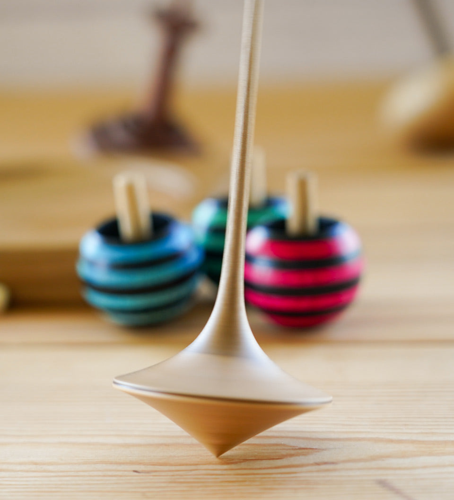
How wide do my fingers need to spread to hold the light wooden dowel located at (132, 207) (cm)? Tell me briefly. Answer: About 0.9 centimeters across.
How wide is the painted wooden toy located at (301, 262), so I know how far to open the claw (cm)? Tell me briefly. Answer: Roughly 3.0 centimeters.
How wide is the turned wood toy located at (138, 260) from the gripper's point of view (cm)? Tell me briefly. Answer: My estimate is 3.4 centimeters.
